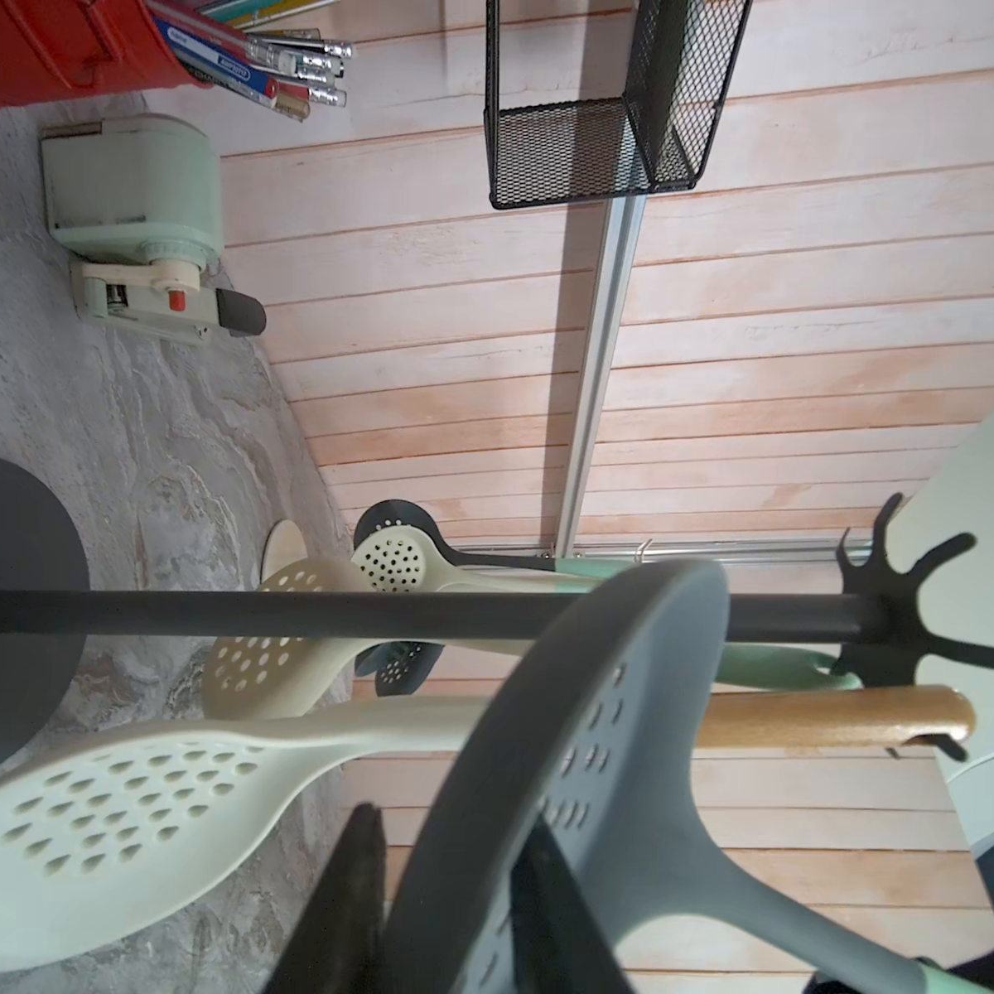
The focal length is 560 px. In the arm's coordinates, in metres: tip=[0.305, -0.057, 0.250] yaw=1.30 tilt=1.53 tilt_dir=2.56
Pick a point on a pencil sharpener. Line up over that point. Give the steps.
Pencil sharpener: at (132, 171)
Going straight down, the gripper lands: left of the picture
Error right in the picture ~ -0.035 m, after correcting for the viewing angle (in raw pixels, the point is right of the landing spot)
Error up in the picture ~ 0.294 m
Picture right, in the arm's axes = (cos(yaw), sin(yaw)) = (cos(1.30), sin(1.30)) = (0.267, 0.964)
Picture up, in the arm's axes = (-sin(yaw), cos(yaw)) = (-0.964, 0.267)
Move = error right * picture right + error up * picture up = -0.035 * (0.267, 0.964) + 0.294 * (-0.964, 0.267) = (-0.293, 0.045) m
Target = tip + move = (0.305, -0.057) + (-0.293, 0.045) = (0.012, -0.012) m
Distance to move = sqrt((-0.293)**2 + 0.045**2) = 0.296 m
Lined up to begin with (within 0.02 m)? 0.296 >= 0.02, so no
